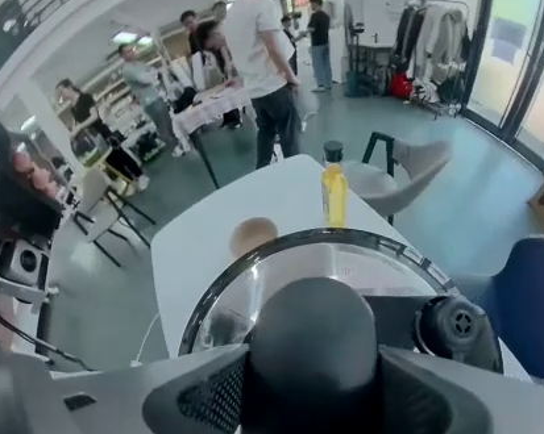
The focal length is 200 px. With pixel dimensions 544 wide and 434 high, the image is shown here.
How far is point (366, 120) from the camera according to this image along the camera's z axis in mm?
2632

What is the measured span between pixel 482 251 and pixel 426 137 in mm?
1739

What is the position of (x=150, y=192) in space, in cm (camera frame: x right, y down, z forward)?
(-167.4, -36.9, 269.1)

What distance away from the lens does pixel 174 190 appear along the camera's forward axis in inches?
99.06

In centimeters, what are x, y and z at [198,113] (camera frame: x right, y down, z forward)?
(-65.4, -89.8, 169.5)

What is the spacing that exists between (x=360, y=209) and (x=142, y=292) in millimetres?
1940

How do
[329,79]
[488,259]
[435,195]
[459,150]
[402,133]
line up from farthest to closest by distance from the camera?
1. [329,79]
2. [402,133]
3. [459,150]
4. [435,195]
5. [488,259]

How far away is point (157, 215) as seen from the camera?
228.9 centimetres

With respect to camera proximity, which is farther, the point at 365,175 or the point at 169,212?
the point at 169,212

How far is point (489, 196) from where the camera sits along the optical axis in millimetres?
1269

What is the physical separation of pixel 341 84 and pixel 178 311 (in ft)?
16.364

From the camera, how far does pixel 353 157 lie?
211.1 centimetres

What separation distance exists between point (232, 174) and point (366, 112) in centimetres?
226.1

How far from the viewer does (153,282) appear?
1.664 meters

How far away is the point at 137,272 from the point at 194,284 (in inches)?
68.48

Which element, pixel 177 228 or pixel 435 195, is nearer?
pixel 177 228

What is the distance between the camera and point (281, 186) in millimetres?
677

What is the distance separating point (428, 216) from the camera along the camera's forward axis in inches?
52.99

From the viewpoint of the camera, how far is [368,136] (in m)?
2.344

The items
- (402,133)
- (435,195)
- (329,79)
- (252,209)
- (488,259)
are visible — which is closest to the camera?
(252,209)

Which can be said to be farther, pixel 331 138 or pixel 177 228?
pixel 331 138

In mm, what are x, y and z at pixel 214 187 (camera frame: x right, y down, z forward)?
(-651, -337, 2290)

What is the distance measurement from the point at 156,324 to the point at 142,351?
0.251 metres
